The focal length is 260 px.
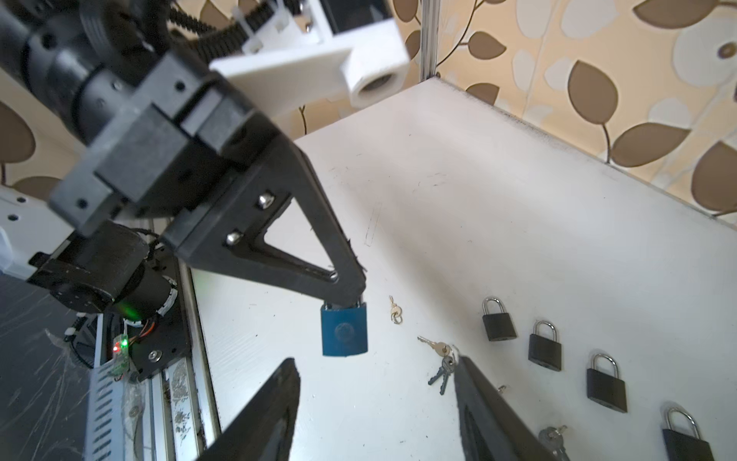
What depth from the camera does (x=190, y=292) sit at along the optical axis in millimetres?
394

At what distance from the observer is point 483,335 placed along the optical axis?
323mm

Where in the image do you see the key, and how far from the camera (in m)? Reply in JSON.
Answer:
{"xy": [394, 314], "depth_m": 0.348}

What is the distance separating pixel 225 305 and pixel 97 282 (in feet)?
0.453

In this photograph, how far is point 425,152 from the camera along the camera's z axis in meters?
0.546

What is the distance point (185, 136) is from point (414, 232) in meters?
0.367

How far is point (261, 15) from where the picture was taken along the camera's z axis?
118mm

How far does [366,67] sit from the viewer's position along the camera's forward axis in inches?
4.60

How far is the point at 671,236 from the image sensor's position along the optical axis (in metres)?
0.382

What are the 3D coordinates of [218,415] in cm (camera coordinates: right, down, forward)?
(-18.5, 20.8, 29.9)

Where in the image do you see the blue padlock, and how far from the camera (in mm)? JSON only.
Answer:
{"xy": [344, 331], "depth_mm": 134}

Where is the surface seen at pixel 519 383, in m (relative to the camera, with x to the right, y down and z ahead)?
(0.159, 0.167, 0.290)

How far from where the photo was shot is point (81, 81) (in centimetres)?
9.7

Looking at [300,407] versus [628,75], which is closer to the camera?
[300,407]

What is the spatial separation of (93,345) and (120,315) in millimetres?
63

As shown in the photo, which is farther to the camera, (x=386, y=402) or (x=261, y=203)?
(x=386, y=402)

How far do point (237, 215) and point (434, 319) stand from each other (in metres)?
0.293

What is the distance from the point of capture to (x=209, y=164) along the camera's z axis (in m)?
0.096

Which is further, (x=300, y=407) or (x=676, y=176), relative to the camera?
(x=676, y=176)
